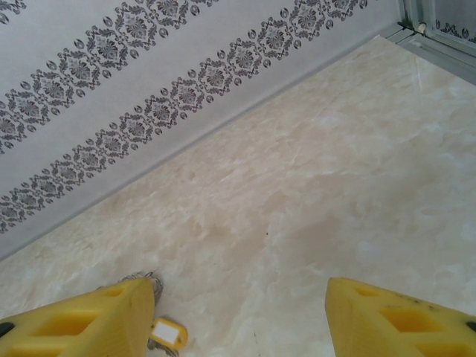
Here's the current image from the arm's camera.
jaw alignment to the yellow key tag ... Left 7 centimeters, down 21 centimeters
the yellow key tag forward separation from the jaw tips along the tool axis ... 14 centimeters
